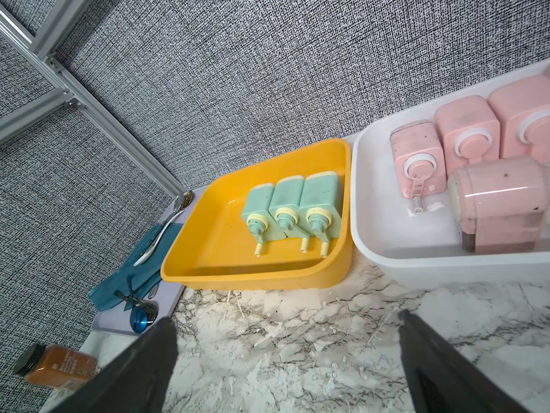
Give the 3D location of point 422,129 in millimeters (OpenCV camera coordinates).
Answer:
(194, -94, 289)

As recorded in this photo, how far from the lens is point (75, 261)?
635 millimetres

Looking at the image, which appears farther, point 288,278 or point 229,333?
point 229,333

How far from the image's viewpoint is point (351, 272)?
31.5 centimetres

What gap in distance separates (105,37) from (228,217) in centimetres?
49.6

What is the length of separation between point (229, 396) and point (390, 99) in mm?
566

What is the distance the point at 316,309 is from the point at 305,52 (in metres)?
0.457

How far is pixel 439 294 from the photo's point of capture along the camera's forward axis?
0.798 feet

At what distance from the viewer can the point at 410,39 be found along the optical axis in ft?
1.327

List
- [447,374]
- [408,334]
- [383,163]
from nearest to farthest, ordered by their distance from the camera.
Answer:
1. [447,374]
2. [408,334]
3. [383,163]

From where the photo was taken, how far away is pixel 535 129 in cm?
22.4

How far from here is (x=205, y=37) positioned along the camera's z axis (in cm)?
50.5

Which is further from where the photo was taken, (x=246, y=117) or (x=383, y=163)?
(x=246, y=117)

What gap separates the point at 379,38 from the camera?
418 mm

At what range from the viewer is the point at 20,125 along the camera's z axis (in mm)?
551

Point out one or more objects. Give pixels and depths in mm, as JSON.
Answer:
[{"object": "white tray", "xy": [369, 229], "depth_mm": 292}]

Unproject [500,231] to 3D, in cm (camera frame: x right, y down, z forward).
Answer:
(21.4, 2.2, 20.7)

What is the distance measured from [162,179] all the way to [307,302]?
0.711 meters
